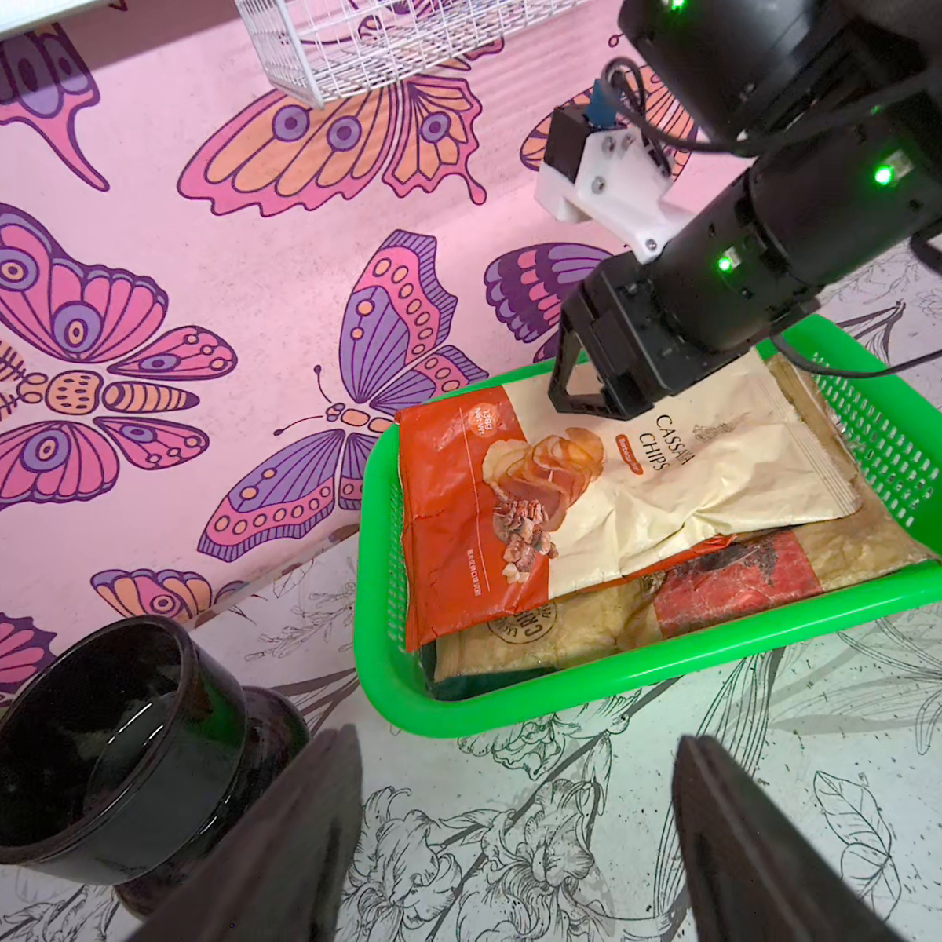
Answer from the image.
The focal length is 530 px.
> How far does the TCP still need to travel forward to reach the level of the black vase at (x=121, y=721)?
0.120 meters more.
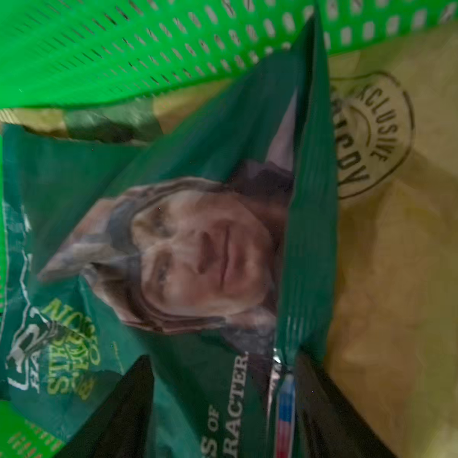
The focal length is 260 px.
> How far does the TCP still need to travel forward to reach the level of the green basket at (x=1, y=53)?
0.089 meters more.
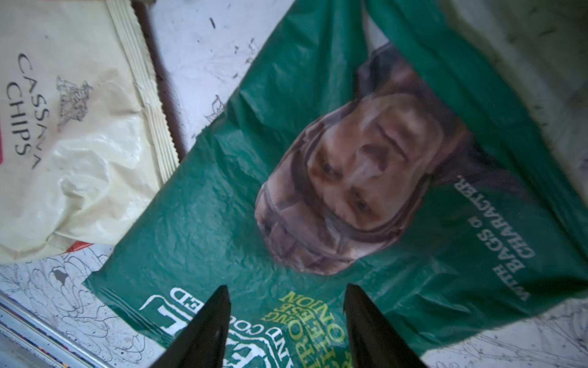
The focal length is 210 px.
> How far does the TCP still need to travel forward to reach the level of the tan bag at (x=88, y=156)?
0.053 meters more.
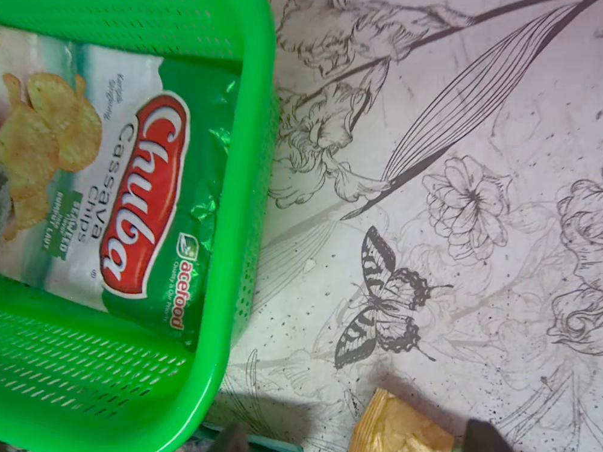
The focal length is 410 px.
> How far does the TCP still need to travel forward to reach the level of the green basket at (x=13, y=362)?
0.118 meters more.
